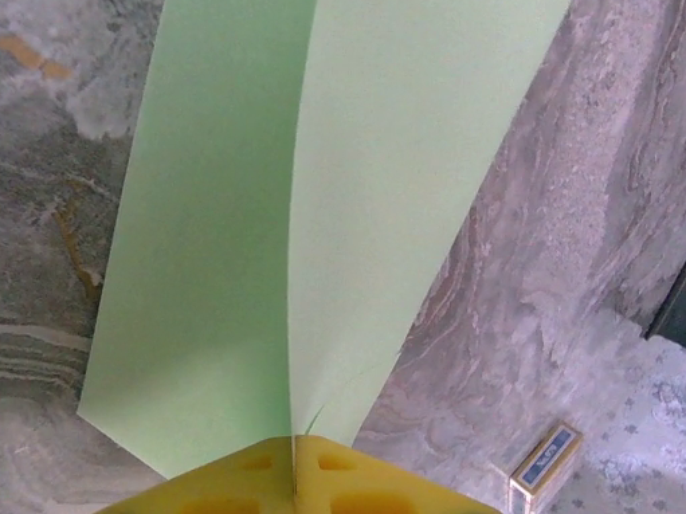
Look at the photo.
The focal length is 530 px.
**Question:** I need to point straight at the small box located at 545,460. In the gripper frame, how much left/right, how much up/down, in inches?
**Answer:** right by 7.1 inches and down by 8.2 inches

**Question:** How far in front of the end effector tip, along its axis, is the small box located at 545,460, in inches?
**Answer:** roughly 8.1 inches

